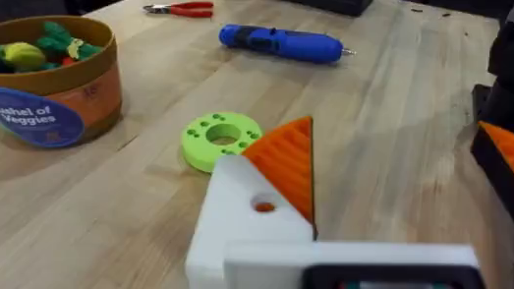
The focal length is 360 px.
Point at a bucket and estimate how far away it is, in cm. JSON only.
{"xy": [60, 102], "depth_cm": 34.6}
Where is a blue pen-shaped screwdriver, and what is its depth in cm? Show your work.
Location: (303, 46)
Edges: (219, 36), (354, 52)
Span in pixels = sqrt((354 - 219)**2 + (52 - 36)**2) = 136 px
Actual span ~ 23.3 cm
Distance = focal length * actual span / span in pixels = 360 * 23.3 / 136 = 61.7 cm
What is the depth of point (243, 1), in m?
0.804
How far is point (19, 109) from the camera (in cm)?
33.5
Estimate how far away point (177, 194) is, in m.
0.349
